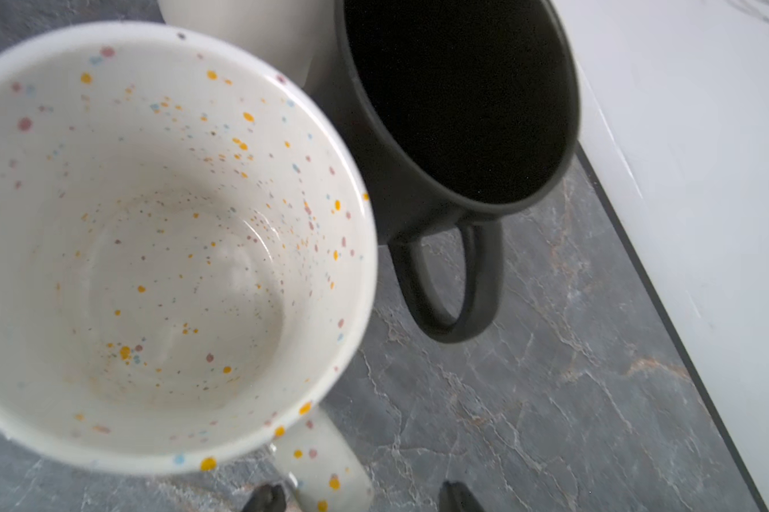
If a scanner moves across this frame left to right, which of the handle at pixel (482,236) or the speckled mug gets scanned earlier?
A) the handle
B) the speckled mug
B
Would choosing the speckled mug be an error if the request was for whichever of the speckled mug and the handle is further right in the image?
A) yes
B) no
A
